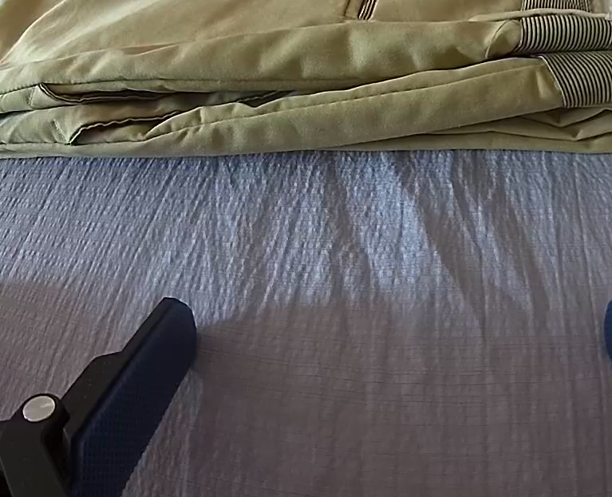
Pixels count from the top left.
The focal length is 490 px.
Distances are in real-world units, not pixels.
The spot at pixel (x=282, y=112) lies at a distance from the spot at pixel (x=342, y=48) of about 2.5 centimeters.
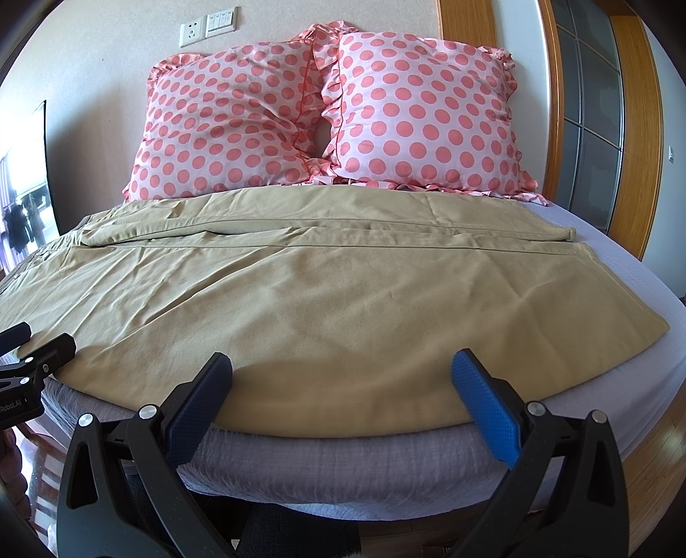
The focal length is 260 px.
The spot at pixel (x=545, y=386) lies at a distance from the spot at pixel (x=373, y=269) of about 13.7 centimeters.
